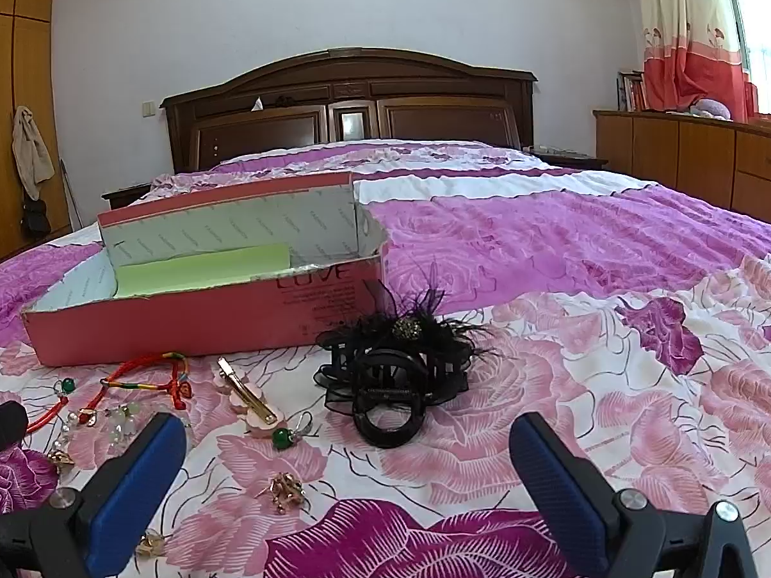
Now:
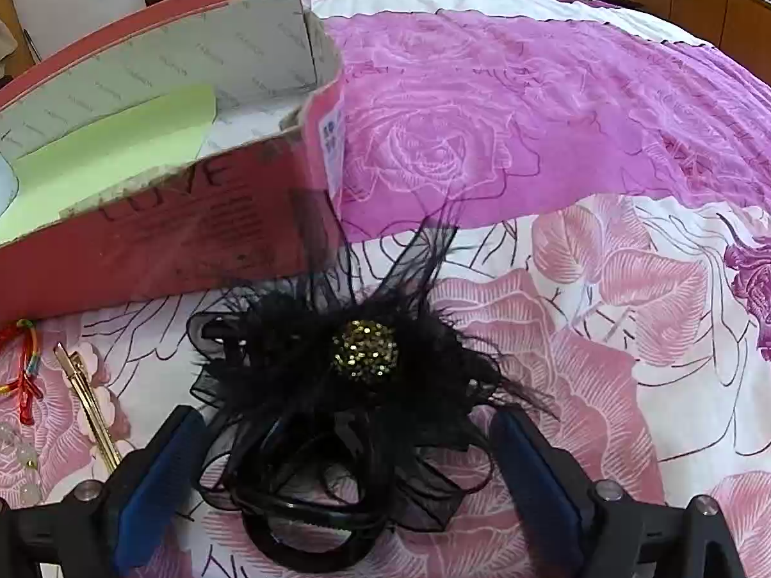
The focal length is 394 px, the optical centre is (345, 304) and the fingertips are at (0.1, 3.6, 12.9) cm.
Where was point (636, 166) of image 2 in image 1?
[559, 283]
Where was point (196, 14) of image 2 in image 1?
[287, 194]
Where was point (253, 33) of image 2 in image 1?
[322, 213]
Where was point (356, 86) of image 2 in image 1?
[388, 255]
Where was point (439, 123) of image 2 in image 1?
[438, 268]
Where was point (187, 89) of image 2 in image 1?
[271, 245]
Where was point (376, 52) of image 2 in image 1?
[393, 233]
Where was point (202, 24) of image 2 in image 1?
[290, 201]
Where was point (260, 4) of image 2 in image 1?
[328, 194]
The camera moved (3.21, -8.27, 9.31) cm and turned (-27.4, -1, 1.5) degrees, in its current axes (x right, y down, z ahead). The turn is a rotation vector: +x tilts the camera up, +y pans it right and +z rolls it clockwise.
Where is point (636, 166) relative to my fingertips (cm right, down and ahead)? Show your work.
In image 1: (559, 283)
Lens distortion: too large to triangulate
Depth ~ 14.4 cm
Right of the camera ~ 14.2 cm
Down from the camera ~ -6.7 cm
Offset = (right, down, depth) - fingertips = (14.2, -6.7, 14.4) - (0.1, 3.6, 12.9) = (14.1, -10.3, 1.5) cm
Between the fingers? no
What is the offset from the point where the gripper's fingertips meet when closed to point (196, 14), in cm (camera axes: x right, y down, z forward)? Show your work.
In image 1: (287, 194)
Lens distortion: too large to triangulate
Depth ~ 17.1 cm
Right of the camera ~ -8.6 cm
Down from the camera ~ -16.9 cm
Offset = (right, down, depth) - fingertips = (-8.6, -16.9, 17.1) - (0.1, 3.6, 12.9) = (-8.7, -20.5, 4.2) cm
Between the fingers? no
